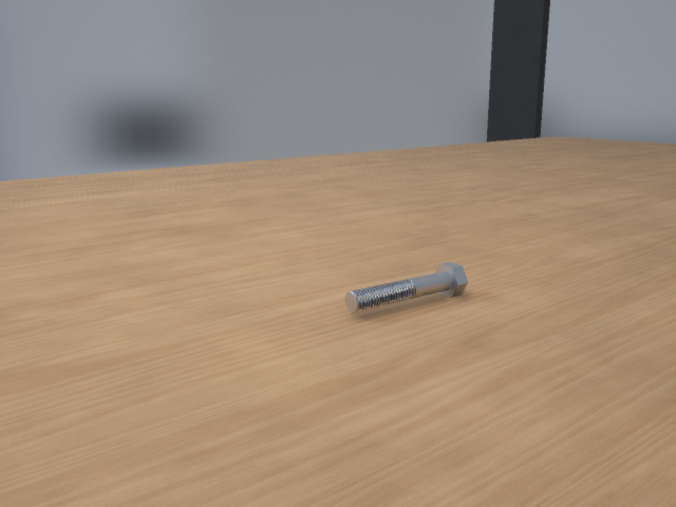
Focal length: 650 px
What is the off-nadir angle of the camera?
76°
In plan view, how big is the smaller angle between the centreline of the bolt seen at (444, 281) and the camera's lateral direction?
34°
